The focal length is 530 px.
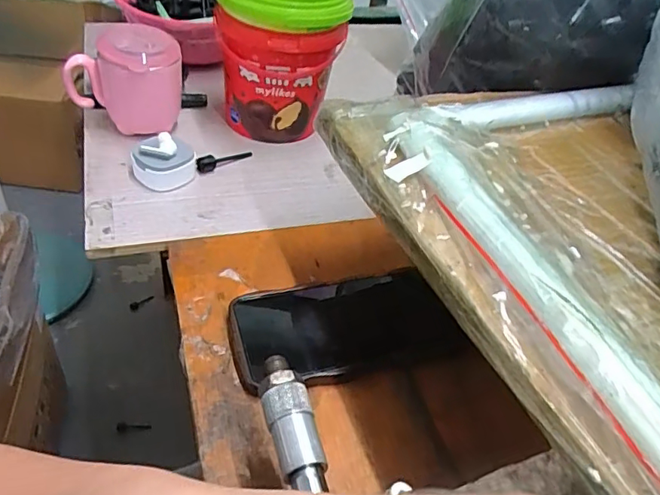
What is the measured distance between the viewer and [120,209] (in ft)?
1.50

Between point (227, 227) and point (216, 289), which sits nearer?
point (216, 289)

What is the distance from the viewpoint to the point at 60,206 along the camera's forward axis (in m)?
1.36

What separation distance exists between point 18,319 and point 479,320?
0.66 metres

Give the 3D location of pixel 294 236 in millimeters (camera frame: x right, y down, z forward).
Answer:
(-32, -10, 462)

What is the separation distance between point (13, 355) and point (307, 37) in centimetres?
51.1

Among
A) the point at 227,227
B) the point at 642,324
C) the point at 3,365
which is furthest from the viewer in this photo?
the point at 3,365

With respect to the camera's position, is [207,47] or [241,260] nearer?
[241,260]

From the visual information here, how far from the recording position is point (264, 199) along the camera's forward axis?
49.2cm

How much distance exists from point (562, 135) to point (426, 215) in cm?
15.2

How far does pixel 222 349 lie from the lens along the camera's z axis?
1.190 feet

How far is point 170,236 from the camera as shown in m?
0.44

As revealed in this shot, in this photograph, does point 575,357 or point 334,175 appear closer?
point 575,357

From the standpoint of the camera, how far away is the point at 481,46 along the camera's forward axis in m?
0.43

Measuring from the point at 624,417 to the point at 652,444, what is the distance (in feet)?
0.04

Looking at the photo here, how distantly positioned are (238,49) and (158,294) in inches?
34.80

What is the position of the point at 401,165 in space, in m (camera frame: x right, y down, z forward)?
(0.041, -0.048, 0.303)

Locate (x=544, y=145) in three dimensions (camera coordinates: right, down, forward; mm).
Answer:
(142, -69, 355)

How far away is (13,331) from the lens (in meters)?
0.65

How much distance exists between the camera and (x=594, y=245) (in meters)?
0.28

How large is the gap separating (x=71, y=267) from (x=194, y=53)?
2.684 ft

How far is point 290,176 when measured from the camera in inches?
20.69

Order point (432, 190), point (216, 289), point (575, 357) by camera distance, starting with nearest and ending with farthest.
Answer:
point (575, 357), point (432, 190), point (216, 289)
